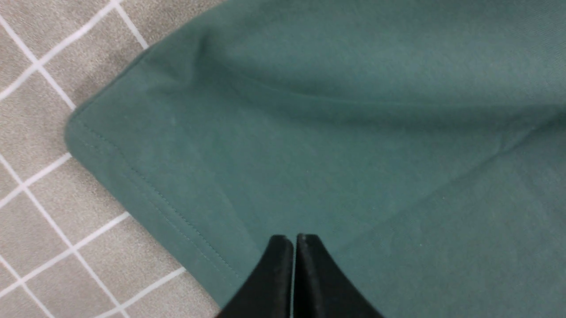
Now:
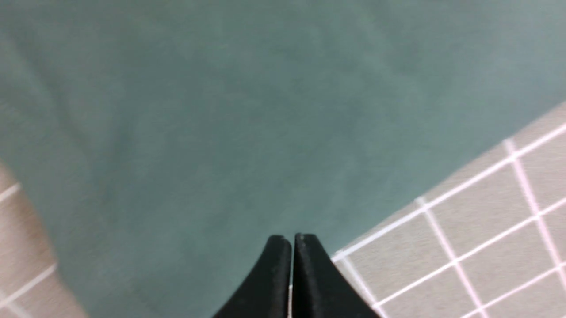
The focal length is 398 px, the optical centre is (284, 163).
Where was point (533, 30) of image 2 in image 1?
out of view
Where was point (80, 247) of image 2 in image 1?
out of view
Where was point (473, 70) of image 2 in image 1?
out of view
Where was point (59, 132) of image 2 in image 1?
hidden
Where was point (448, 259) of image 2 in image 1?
out of view
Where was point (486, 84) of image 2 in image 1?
out of view
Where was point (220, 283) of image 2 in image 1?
out of view
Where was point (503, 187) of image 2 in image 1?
out of view
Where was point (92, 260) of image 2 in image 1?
out of view
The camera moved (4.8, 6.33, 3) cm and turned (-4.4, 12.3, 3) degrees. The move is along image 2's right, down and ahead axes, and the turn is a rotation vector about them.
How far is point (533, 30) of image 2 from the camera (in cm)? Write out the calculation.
Match in image 1: out of view, so can't triangulate
Depth ~ 16.7 cm
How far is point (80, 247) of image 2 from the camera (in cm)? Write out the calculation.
Match in image 1: out of view, so can't triangulate
Depth ~ 18.5 cm
